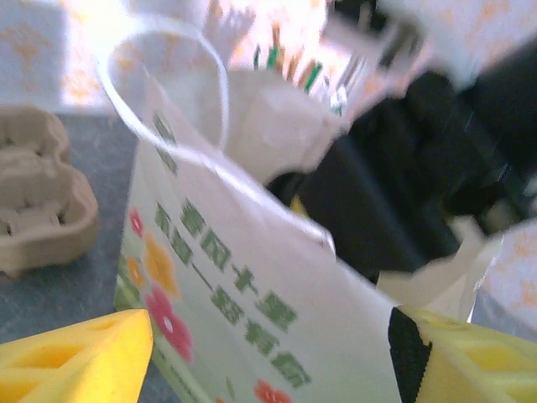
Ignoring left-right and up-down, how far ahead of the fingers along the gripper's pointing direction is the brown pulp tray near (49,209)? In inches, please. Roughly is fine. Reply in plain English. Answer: About 10 inches along the axis.
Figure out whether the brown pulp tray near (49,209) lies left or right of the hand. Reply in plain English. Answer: Confirmed: left.
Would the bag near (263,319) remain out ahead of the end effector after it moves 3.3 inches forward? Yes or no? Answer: No
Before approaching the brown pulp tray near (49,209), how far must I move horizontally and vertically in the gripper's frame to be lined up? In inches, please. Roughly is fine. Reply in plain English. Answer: It's 9 inches left and 4 inches down in the gripper's frame.
